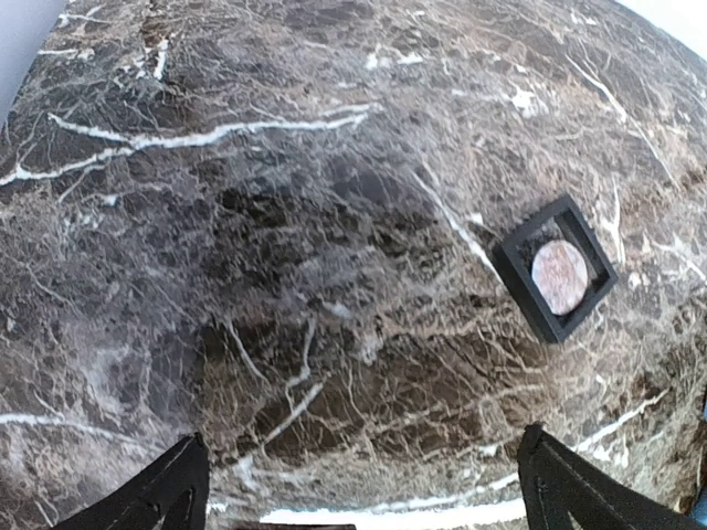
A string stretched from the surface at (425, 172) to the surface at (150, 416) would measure 8 inches.
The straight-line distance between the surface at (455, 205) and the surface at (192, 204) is 6 inches.
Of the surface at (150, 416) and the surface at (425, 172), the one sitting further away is the surface at (425, 172).
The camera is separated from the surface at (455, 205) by 9 inches.
